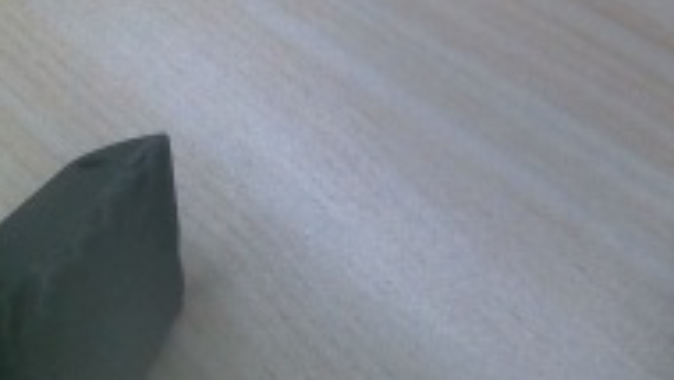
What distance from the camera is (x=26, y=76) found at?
124mm

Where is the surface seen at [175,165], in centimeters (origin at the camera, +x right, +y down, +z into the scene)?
(-2.3, -0.4, 11.6)

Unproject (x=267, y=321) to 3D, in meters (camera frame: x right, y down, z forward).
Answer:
(-0.009, 0.017, 0.104)

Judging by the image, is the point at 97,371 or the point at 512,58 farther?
the point at 512,58

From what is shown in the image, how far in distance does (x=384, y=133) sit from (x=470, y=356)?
0.035m

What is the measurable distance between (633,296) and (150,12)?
0.283ft

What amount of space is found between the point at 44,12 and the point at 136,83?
0.073ft

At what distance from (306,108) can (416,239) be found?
0.027 meters

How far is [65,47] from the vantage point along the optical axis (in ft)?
0.411

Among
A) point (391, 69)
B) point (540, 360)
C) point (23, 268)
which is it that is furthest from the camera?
point (391, 69)

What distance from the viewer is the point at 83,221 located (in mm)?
73

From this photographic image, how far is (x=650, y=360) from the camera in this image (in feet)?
0.319

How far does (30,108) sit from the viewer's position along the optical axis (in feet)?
0.397

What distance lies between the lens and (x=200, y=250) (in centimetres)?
10.9

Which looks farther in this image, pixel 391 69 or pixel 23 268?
pixel 391 69

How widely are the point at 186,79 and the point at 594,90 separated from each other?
63mm

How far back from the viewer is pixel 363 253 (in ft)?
0.350

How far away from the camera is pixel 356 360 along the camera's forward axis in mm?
101

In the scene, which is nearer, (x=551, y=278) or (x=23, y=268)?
(x=23, y=268)

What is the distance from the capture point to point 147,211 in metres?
0.086

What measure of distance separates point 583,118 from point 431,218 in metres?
0.028

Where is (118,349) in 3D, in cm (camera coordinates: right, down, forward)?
(-2.1, 1.6, 8.0)

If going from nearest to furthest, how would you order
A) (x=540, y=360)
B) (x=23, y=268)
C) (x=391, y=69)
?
(x=23, y=268)
(x=540, y=360)
(x=391, y=69)
